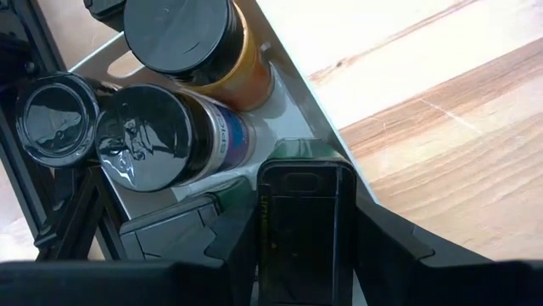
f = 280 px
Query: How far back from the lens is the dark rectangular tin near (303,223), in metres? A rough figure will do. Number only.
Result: 0.08
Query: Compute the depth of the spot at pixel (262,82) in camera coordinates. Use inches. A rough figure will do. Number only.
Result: 7
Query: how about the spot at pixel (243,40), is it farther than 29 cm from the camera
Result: Nope
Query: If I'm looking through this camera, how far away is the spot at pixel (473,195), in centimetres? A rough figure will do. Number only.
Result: 20
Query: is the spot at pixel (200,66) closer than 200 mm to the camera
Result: Yep
